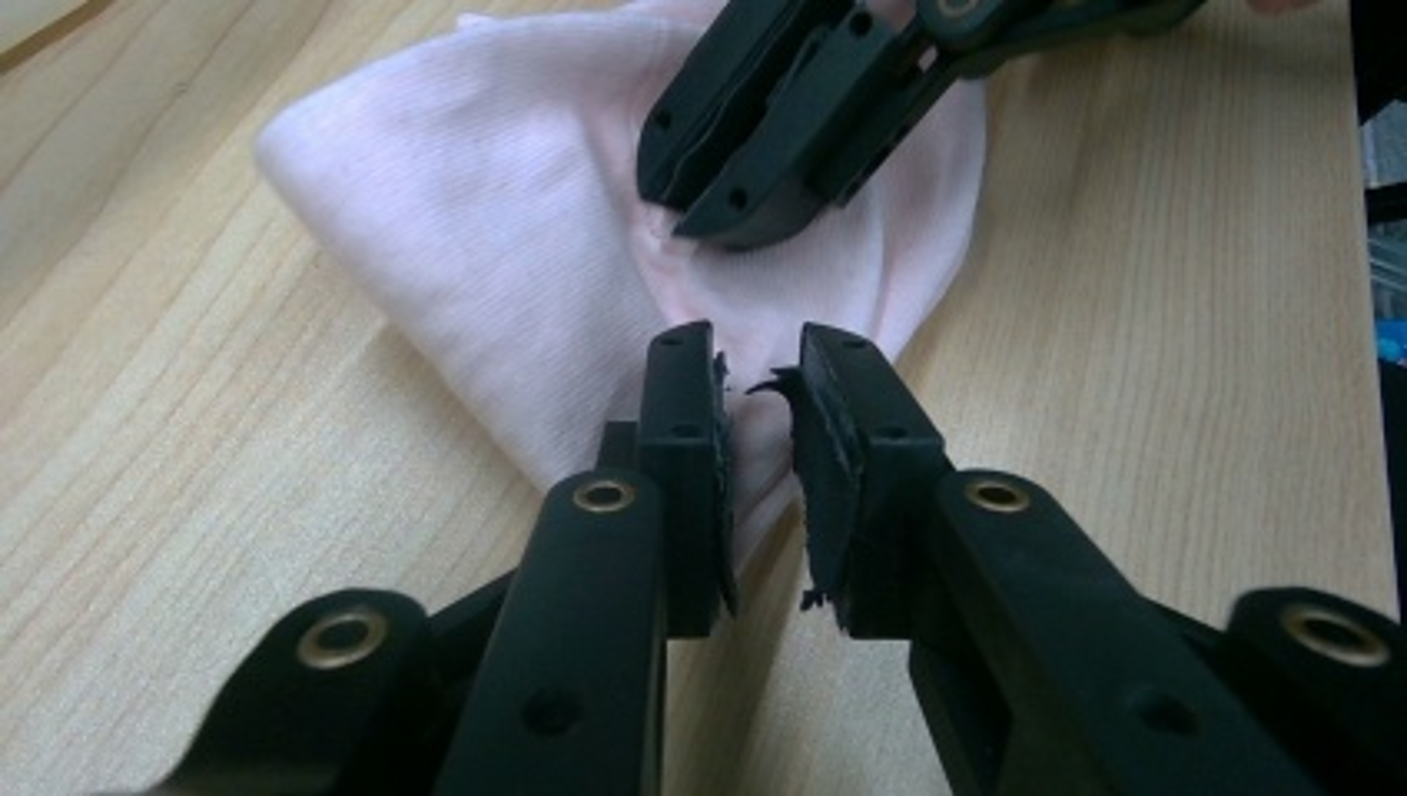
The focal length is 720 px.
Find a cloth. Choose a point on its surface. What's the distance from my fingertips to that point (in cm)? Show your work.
Where the fingertips would meet: pixel (768, 411), depth: about 11.2 cm
Cloth: pixel (446, 164), depth: about 9.0 cm
Ahead = object depth - fingertip depth = 9.0 - 11.2 = -2.2 cm
Right of the fingertips: about -4.2 cm
Down from the fingertips: about -3.1 cm
Straight-line distance = sqrt(ahead^2 + right^2 + down^2) = sqrt((-2.2)^2 + (-4.2)^2 + (-3.1)^2) = 5.7 cm
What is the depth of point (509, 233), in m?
0.092
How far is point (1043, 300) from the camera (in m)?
0.137
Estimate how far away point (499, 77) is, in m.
0.095
